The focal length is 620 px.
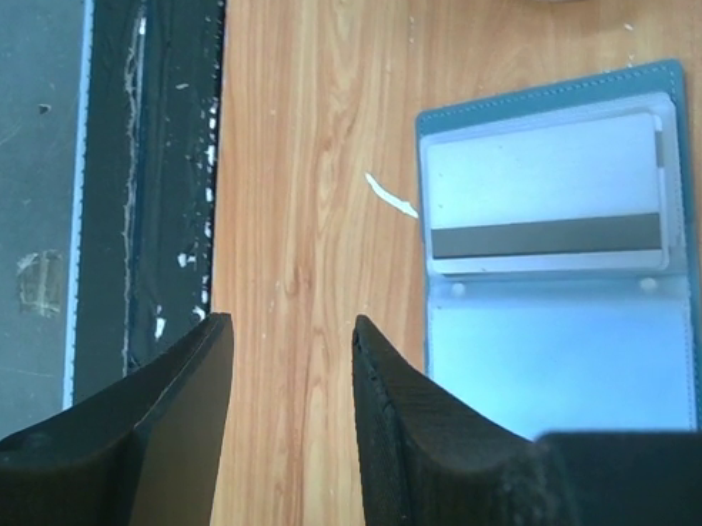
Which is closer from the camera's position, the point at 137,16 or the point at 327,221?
the point at 327,221

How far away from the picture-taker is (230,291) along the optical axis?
1.102ft

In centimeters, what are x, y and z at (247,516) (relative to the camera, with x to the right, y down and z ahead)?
(-5.5, 13.5, 32.5)

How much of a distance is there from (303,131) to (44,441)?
0.258 metres

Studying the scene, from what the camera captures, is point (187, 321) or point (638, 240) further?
point (187, 321)

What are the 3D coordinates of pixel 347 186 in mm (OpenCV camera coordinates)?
(-2, -38, 299)

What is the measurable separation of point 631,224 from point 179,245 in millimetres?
242

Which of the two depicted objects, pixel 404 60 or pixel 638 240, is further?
pixel 404 60

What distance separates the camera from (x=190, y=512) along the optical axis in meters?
0.100

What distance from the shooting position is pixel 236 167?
337 mm

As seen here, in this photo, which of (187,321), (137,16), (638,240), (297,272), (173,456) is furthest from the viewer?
(137,16)

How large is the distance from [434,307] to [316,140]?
0.352 feet

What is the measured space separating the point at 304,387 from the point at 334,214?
0.287 feet

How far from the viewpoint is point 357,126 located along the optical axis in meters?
0.297

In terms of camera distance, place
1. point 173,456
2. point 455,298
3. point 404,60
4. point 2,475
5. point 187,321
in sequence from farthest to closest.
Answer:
point 187,321 > point 404,60 > point 455,298 > point 173,456 > point 2,475

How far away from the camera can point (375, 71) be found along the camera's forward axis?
0.960 ft

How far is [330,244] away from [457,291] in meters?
0.074

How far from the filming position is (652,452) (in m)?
0.034

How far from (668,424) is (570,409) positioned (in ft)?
0.104

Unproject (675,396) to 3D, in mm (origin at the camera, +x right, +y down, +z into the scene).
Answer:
(110, 45, 216)

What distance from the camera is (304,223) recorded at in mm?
311

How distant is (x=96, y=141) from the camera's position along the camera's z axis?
397mm

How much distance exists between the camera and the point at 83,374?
39.5 cm
